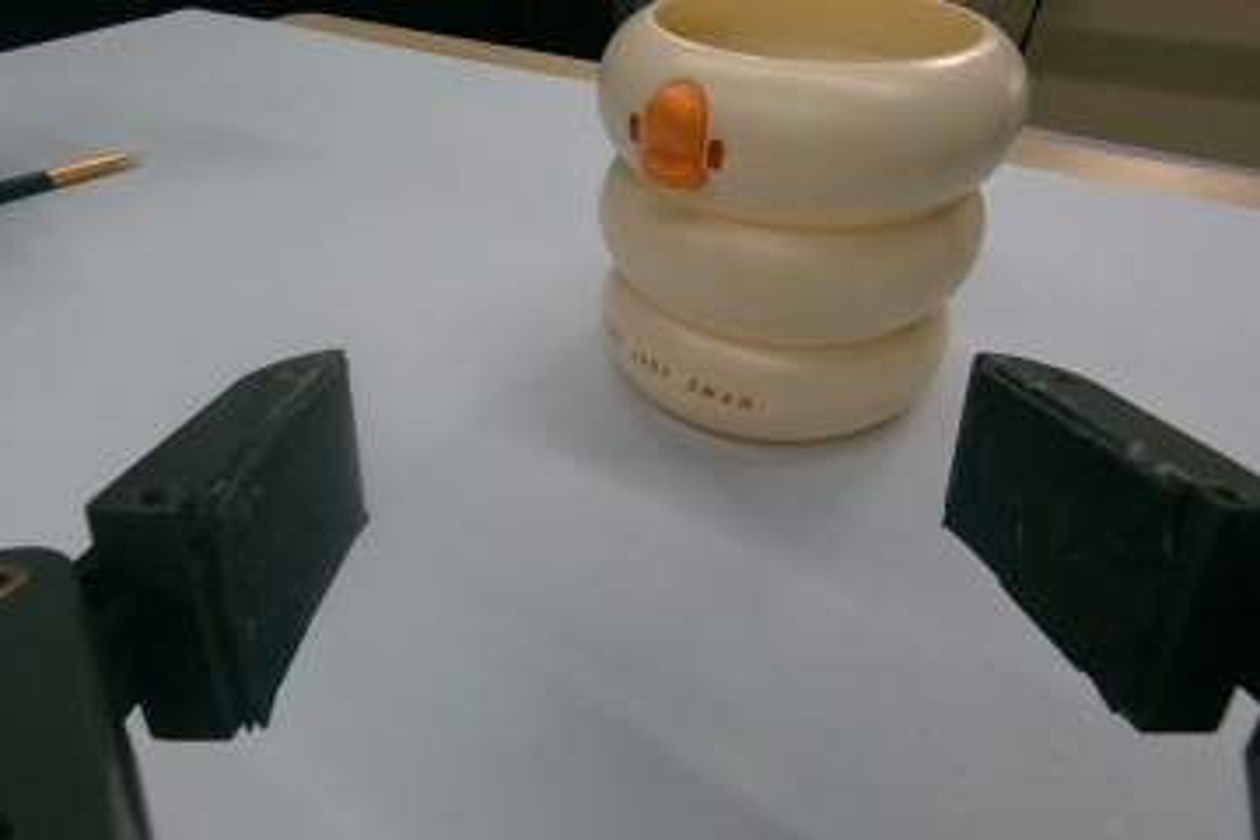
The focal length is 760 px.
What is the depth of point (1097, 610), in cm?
8.0
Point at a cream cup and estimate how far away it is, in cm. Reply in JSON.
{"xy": [810, 113], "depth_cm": 15.3}
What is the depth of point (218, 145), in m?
0.386
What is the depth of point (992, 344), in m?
0.251
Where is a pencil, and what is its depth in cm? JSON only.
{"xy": [5, 190], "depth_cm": 33.5}
